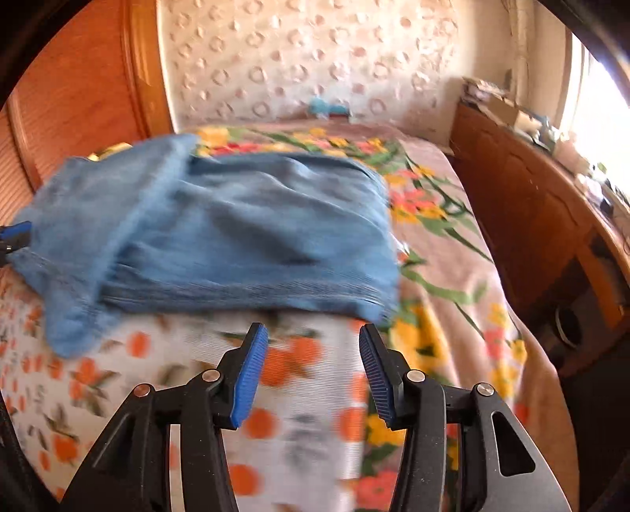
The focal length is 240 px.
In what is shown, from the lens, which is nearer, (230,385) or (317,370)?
(230,385)

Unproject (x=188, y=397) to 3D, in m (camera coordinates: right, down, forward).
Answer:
(-0.039, 0.040, 0.062)

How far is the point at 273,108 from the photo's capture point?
164.1 centimetres

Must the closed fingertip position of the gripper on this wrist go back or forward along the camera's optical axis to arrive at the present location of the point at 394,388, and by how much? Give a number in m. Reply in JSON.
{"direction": "back", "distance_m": 0.058}

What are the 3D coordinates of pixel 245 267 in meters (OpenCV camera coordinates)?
(-0.050, -0.002, 0.178)

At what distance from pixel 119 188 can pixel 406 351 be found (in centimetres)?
49.9

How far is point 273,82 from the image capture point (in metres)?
1.464

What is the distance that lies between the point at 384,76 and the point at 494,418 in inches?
78.36

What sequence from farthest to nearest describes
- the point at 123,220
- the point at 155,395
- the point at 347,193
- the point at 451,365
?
1. the point at 451,365
2. the point at 347,193
3. the point at 123,220
4. the point at 155,395

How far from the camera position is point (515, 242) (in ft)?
3.010

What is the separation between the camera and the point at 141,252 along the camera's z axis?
17.9cm

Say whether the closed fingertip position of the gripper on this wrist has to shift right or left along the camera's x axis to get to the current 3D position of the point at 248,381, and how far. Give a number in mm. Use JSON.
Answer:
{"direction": "left", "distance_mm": 25}

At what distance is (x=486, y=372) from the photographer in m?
0.354

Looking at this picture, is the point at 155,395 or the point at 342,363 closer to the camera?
the point at 155,395

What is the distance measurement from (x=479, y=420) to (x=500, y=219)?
142.9 centimetres

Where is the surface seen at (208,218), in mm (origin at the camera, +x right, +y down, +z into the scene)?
(-95, -46, 207)

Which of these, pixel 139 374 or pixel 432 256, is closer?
pixel 139 374

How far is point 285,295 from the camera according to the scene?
163 mm

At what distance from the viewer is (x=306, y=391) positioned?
0.422 feet

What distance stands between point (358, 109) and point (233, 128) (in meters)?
1.026

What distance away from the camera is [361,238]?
0.200m

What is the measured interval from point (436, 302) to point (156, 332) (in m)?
0.494

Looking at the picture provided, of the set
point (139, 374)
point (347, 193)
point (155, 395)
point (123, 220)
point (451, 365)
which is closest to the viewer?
point (155, 395)

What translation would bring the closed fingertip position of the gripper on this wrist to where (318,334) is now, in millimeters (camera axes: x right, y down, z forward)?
(2, 5, 23)

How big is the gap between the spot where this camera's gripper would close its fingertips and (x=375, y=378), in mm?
48

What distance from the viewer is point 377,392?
81mm

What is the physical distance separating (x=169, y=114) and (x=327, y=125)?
5.284 ft
